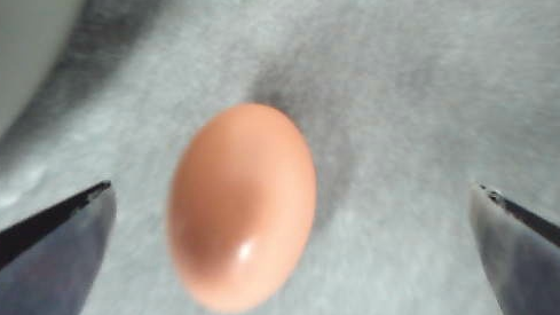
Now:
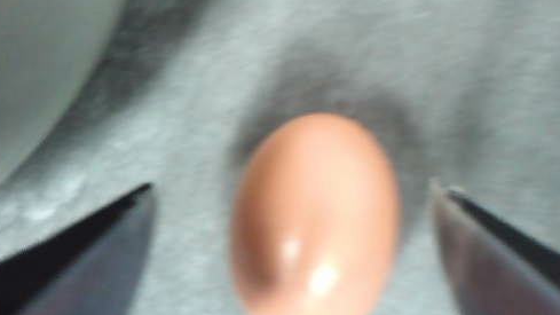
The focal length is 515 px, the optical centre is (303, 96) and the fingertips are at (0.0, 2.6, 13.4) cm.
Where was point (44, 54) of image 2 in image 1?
[4, 52]
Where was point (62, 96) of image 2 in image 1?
[22, 91]
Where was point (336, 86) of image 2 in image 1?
[270, 81]
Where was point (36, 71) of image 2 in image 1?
out of view
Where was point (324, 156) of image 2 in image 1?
[250, 140]
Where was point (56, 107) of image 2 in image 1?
[17, 100]
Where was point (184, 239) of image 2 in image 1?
[135, 222]
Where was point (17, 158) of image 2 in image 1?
out of view
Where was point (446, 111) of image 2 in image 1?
[364, 102]
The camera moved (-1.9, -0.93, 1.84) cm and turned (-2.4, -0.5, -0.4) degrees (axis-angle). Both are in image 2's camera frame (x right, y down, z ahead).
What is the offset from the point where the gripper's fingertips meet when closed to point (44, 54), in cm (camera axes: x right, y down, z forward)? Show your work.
Match in image 1: (4, 52)
Lens distortion: small
Without the rotation = (4, 52) rotated by (2.4, 0.5, 0.4) degrees = (9, 28)
Shift in x = 9 − 44 = -35 px
Pixels from centre = 9 − 303 = -294 px
Depth = (focal length × move right − pixels from centre × move ahead) ÷ shift = (515 × (-1.9) − (-294) × 1.84) ÷ (-35) = (-978.5 − (-540.96)) ÷ (-35) = -437.54 ÷ (-35) = 12.5 cm
Right of the camera = (x − centre x) × depth ÷ focal length = (44 − 303) × 12.5 ÷ 515 = -6.3 cm
Down from the camera = (y − centre y) × depth ÷ focal length = (54 − 96) × 12.5 ÷ 515 = -1.0 cm
From the fingertips = (right, down, depth) − fingertips = (-6.3, -1.0, 12.5) − (0.0, 2.6, 13.4) = (-6.3, -3.6, -0.9) cm
If I closed now, would that point be between the fingertips? no
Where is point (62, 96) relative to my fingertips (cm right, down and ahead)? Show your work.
Match in image 1: (22, 91)
Lens distortion: small
Without the rotation = (22, 91) rotated by (2.4, 0.5, 0.4) degrees = (28, 68)
Shift in x = 28 − 62 = -34 px
Pixels from centre = 28 − 303 = -275 px
Depth = (focal length × move right − pixels from centre × move ahead) ÷ shift = (515 × (-1.9) − (-275) × 1.84) ÷ (-34) = (-978.5 − (-506)) ÷ (-34) = -472.5 ÷ (-34) = 13.9 cm
Right of the camera = (x − centre x) × depth ÷ focal length = (62 − 303) × 13.9 ÷ 515 = -6.5 cm
Down from the camera = (y − centre y) × depth ÷ focal length = (96 − 96) × 13.9 ÷ 515 = 0.0 cm
From the fingertips = (right, down, depth) − fingertips = (-6.5, 0.0, 13.9) − (0.0, 2.6, 13.4) = (-6.5, -2.6, 0.5) cm
If I closed now, would that point be between the fingertips? no
